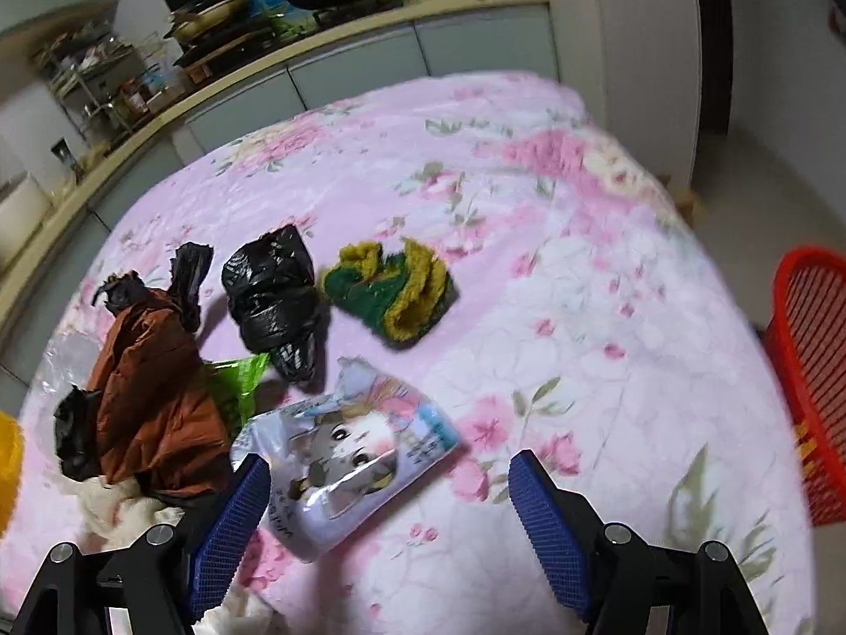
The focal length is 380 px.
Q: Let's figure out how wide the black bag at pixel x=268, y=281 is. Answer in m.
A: About 0.045 m
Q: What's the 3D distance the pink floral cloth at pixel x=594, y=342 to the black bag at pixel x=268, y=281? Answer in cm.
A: About 15.1 cm
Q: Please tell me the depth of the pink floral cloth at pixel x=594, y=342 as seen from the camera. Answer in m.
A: About 0.142 m
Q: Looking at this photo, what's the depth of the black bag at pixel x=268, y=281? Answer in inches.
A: About 6.9 in
